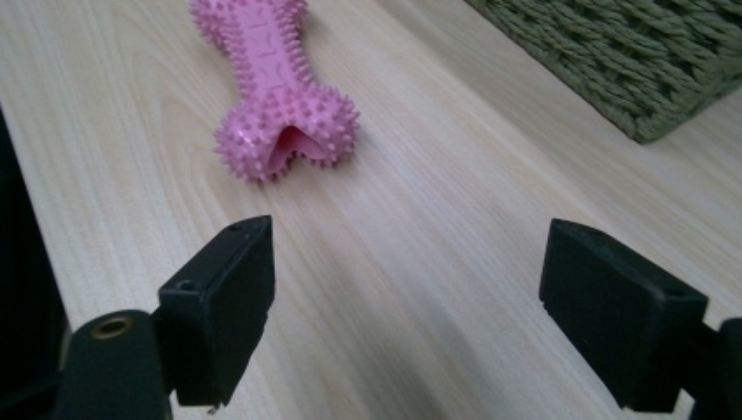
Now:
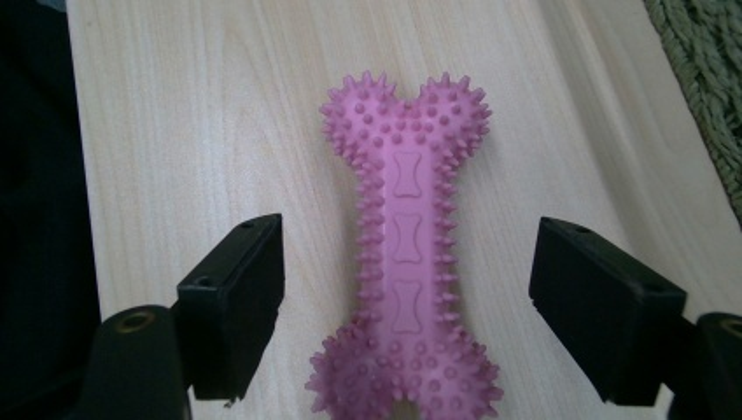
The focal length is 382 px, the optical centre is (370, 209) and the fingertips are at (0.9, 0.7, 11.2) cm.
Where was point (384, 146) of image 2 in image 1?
[234, 7]
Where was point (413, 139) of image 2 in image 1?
[254, 1]
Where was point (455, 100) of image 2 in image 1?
out of view
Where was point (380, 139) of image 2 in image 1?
[232, 5]
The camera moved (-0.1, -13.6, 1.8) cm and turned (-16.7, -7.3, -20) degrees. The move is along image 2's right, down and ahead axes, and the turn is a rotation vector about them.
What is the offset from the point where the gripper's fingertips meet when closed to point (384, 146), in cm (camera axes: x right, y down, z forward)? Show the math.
Match in image 1: (234, 7)
Lens distortion: small
Corrected for the turn = (234, 7) rotated by (16.7, 7.3, 20) degrees = (374, -194)
Shift in y = -194 - 146 = -340 px
Pixels from centre = -194 - 209 = -403 px
Depth = (focal length · move down - pixels from centre · move ahead) / shift = (382 · (-13.6) - (-403) · 1.8) / (-340) = (-5195.2 - (-725.4)) / (-340) = -4469.8 / (-340) = 13.1 cm
Right of the camera = (x - centre x) · depth / focal length = (384 - 370) · 13.1 / 382 = 0.5 cm
Down from the camera = (y - centre y) · depth / focal length = (146 - 209) · 13.1 / 382 = -2.2 cm
Offset = (right, down, depth) - fingertips = (0.5, -2.2, 13.1) - (0.9, 0.7, 11.2) = (-0.4, -2.9, 1.9) cm
Between the fingers? no
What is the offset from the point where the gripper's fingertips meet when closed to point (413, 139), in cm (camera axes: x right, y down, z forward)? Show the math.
Match in image 1: (254, 1)
Lens distortion: small
Corrected for the turn = (254, 1) rotated by (16.7, 7.3, 20) degrees = (400, -196)
Shift in y = -196 - 139 = -335 px
Pixels from centre = -196 - 209 = -405 px
Depth = (focal length · move down - pixels from centre · move ahead) / shift = (382 · (-13.6) - (-405) · 1.8) / (-335) = (-5195.2 - (-729)) / (-335) = -4466.2 / (-335) = 13.3 cm
Right of the camera = (x - centre x) · depth / focal length = (413 - 370) · 13.3 / 382 = 1.5 cm
Down from the camera = (y - centre y) · depth / focal length = (139 - 209) · 13.3 / 382 = -2.4 cm
Offset = (right, down, depth) - fingertips = (1.5, -2.4, 13.3) - (0.9, 0.7, 11.2) = (0.6, -3.1, 2.1) cm
Between the fingers? no
